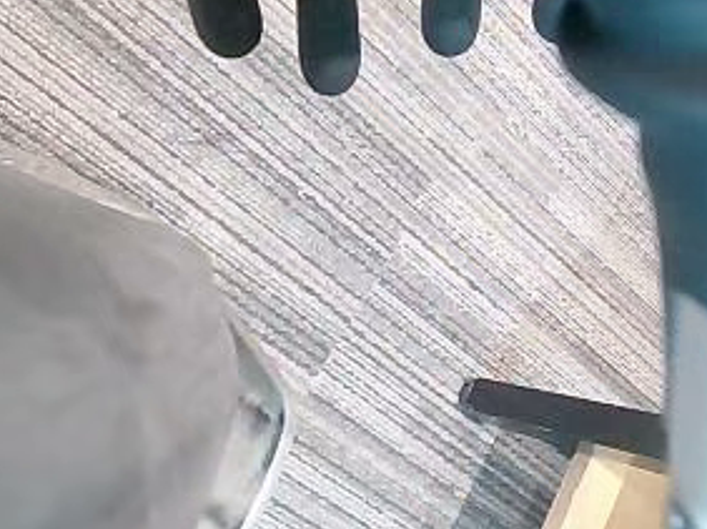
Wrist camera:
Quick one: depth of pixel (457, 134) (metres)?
Approximately 0.503 m.
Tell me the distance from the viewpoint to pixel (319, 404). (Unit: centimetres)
Approximately 45.5 cm.
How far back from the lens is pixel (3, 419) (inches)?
Approximately 5.7 in.
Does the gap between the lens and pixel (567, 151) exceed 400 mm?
Yes.
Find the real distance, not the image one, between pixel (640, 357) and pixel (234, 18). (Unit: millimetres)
Approximately 498 mm.
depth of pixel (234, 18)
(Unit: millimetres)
Approximately 159 mm.
